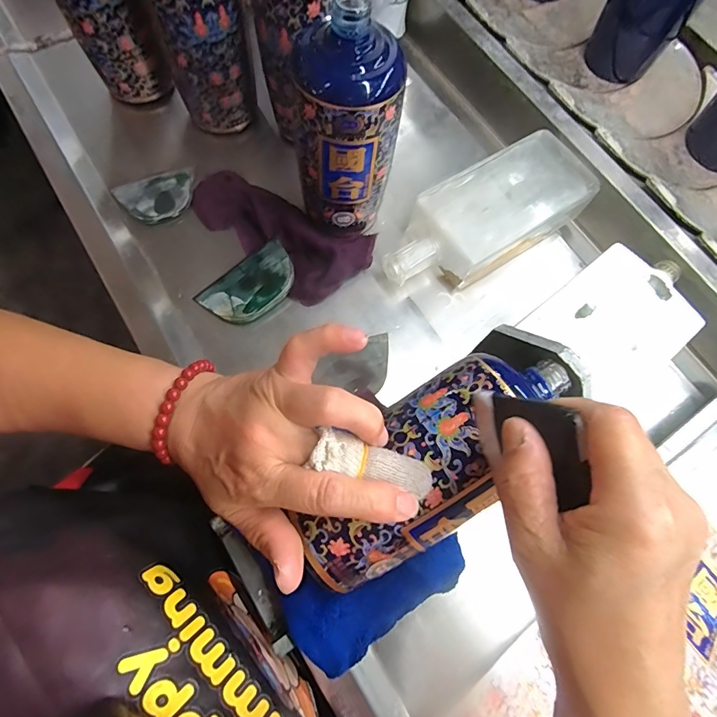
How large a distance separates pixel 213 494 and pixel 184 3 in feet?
1.241

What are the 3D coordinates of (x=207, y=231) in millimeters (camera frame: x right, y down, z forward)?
(-151, -127, 419)

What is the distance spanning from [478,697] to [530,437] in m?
0.244

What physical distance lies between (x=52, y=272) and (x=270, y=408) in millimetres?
1220

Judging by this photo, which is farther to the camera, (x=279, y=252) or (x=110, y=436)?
(x=279, y=252)

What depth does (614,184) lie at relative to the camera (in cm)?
41.6

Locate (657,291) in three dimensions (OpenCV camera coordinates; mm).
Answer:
(269, -61, 376)

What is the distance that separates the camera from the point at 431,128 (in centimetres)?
48.1

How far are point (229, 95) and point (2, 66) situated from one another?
0.941 ft

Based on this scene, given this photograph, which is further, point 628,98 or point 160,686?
point 628,98

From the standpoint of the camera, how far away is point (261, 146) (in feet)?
1.531

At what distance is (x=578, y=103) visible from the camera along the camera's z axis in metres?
0.459

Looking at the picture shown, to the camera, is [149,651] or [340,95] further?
[340,95]

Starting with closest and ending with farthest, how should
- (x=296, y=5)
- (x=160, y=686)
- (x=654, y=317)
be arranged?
(x=160, y=686)
(x=296, y=5)
(x=654, y=317)

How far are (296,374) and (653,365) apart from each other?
1.028 feet

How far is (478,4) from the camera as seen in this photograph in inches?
19.55

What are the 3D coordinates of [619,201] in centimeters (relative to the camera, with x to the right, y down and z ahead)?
(26.2, -15.8, 41.9)

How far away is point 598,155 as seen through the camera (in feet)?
1.399

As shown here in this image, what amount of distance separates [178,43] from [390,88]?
8.33 inches

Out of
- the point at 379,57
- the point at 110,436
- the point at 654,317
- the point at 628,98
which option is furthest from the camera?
the point at 628,98

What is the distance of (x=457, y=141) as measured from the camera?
0.484 meters

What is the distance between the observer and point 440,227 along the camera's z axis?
38.0cm

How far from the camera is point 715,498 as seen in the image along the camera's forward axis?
1.191 feet
